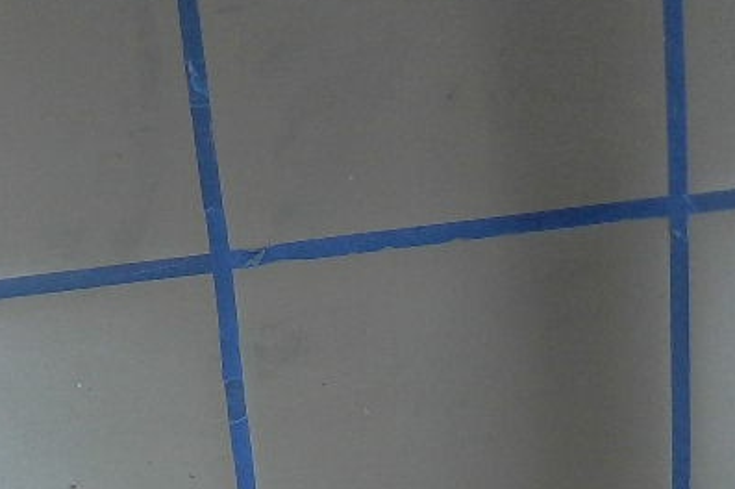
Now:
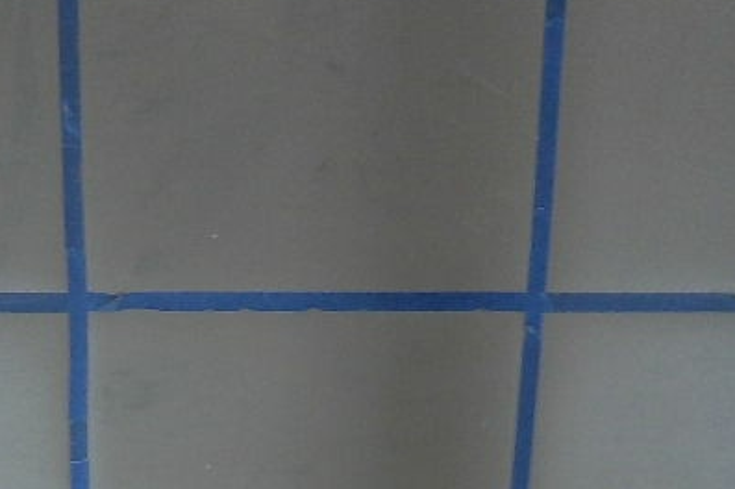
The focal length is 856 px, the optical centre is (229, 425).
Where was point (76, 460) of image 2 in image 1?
[235, 419]
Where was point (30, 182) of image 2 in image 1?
[163, 147]
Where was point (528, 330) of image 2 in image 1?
[674, 234]
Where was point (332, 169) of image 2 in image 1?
[462, 94]
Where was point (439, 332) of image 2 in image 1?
[585, 245]
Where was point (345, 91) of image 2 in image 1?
[467, 14]
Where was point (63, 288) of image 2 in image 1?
[206, 249]
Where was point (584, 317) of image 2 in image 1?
[730, 212]
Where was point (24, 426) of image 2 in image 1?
[181, 392]
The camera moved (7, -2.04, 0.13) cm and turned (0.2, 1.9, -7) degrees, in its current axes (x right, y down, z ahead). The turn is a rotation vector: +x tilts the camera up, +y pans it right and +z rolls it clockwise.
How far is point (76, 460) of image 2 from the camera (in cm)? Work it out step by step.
In image 1: (235, 419)
Lens distortion: small
With the camera's turn undone = (235, 419) rotated by (-0.2, -1.9, 7) degrees = (207, 421)
Disparity in x = 207 - 76 = 131 px
Pixels from centre = 207 - 229 = -22 px
Depth = (focal length * move right - pixels from centre * move ahead) / disparity = (856 * 7 - (-22) * 0.13) / 131 = (5992 - (-2.86)) / 131 = 5994.86 / 131 = 45.8 cm
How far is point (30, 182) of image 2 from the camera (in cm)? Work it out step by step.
In image 1: (163, 147)
Lens distortion: small
With the camera's turn undone = (163, 147) rotated by (-0.2, -1.9, 7) degrees = (169, 142)
Disparity in x = 169 - 30 = 139 px
Pixels from centre = 169 - 229 = -60 px
Depth = (focal length * move right - pixels from centre * move ahead) / disparity = (856 * 7 - (-60) * 0.13) / 139 = (5992 - (-7.8)) / 139 = 5999.8 / 139 = 43.2 cm
